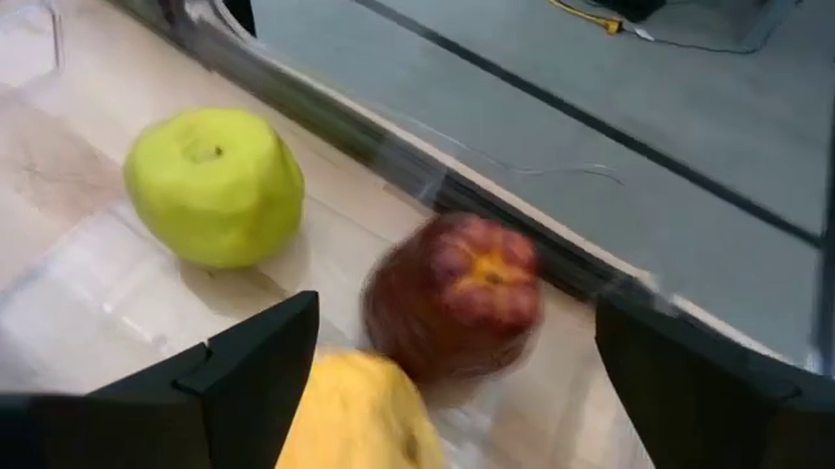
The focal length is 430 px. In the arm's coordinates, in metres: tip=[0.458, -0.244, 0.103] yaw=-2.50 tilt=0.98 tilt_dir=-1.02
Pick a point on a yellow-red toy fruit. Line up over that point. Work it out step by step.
Yellow-red toy fruit: at (455, 298)
Where the gripper would land: (408, 412)
Offset right in the picture ≈ 0.007 m
Offset up in the picture ≈ 0.019 m
Picture right, in the arm's axes = (cos(yaw), sin(yaw)) = (cos(-2.50), sin(-2.50)) = (-0.801, -0.598)
Picture up, in the arm's axes = (-sin(yaw), cos(yaw)) = (0.598, -0.801)
Move = offset right * picture right + offset up * picture up = 0.007 * (-0.801, -0.598) + 0.019 * (0.598, -0.801) = (0.006, -0.019) m
Goal = tip + move = (0.458, -0.244) + (0.006, -0.019) = (0.464, -0.263) m
Distance to move = sqrt(0.006^2 + (-0.019)^2) = 0.01992 m
Lined up to begin with (within 0.02 m)? 0.01992 < 0.02, so yes
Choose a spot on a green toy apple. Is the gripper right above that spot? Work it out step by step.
Green toy apple: at (214, 186)
Where the gripper would land: (408, 412)
Offset right in the picture ≈ -0.089 m
Offset up in the picture ≈ 0.068 m
Picture right, in the arm's axes = (cos(yaw), sin(yaw)) = (cos(-2.50), sin(-2.50)) = (-0.801, -0.598)
Picture up, in the arm's axes = (-sin(yaw), cos(yaw)) = (0.598, -0.801)
Move = offset right * picture right + offset up * picture up = -0.089 * (-0.801, -0.598) + 0.068 * (0.598, -0.801) = (0.112, -0.001) m
Goal = tip + move = (0.458, -0.244) + (0.112, -0.001) = (0.570, -0.245) m
Distance to move = sqrt(0.112^2 + (-0.001)^2) = 0.112 m
Lined up (within 0.02 m)? 0.112 >= 0.02, so no
